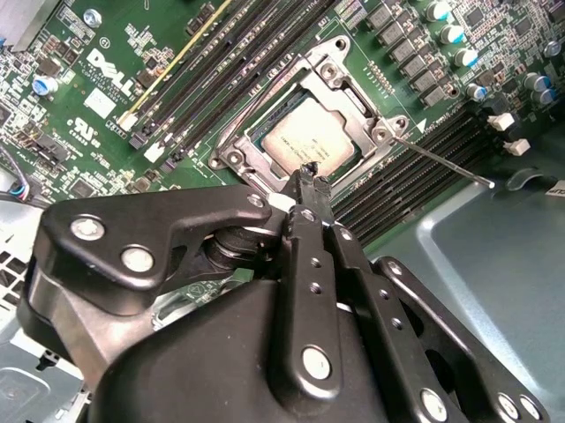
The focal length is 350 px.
### What's the range from the camera to the point at <74, 137>? (in cm)
~19.9 cm

### How far does the camera sit from the point at <500, 315>? (in cm)
~15.9 cm

### camera to the point at <294, 397> distance pls
(in cm)
~6.0 cm

### Need depth of the point at <264, 76> from the camera. (in cm)
~18.4 cm

### Depth to the point at <430, 339>, please. (in cm)
~10.2 cm

### Estimate depth: the point at <296, 213>. (in cm)
~12.6 cm

### Say the depth of the point at <499, 159>. (in cm)
~21.1 cm

